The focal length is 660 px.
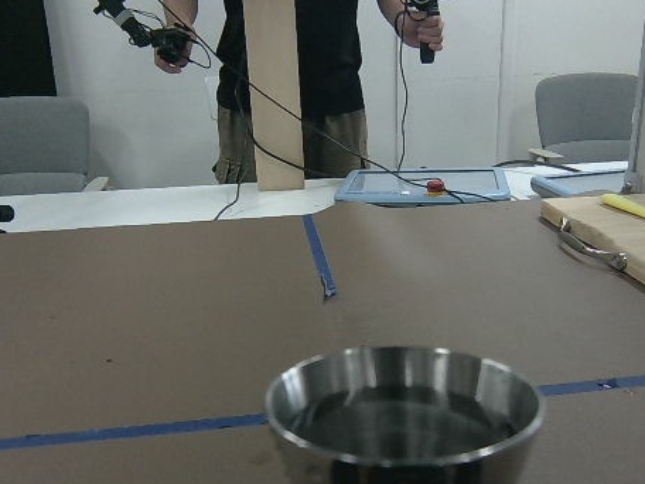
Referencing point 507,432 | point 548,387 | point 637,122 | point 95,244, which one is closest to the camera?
point 507,432

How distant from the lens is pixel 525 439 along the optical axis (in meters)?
0.169

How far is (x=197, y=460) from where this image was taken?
11.92 inches

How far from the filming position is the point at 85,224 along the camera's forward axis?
1.127 metres

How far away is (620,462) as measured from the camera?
0.284 metres

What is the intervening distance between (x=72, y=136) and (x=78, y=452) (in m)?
2.102

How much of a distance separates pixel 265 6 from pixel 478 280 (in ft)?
2.912

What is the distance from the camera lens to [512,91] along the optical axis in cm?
266.7

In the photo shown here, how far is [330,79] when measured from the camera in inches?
64.97

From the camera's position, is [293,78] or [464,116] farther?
[464,116]

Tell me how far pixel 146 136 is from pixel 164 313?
218.9 centimetres

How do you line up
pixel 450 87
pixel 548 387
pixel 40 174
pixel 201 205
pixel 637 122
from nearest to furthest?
pixel 548 387, pixel 637 122, pixel 201 205, pixel 40 174, pixel 450 87

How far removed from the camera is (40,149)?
2.239 metres

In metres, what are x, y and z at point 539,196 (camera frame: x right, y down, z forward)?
(0.397, -0.084, 1.193)

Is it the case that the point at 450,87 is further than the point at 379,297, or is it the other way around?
the point at 450,87

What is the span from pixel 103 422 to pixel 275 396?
0.579ft

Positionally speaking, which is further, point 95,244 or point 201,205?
point 201,205

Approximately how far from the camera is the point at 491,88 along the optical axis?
2.652 metres

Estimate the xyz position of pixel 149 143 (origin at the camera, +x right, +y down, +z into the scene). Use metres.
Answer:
(-0.658, -0.373, 2.549)

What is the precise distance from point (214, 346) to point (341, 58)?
1337mm

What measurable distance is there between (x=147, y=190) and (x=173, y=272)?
855 mm

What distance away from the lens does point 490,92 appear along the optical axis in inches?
104.61

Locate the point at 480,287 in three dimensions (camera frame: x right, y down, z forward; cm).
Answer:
(11.9, 3.5, 49.2)
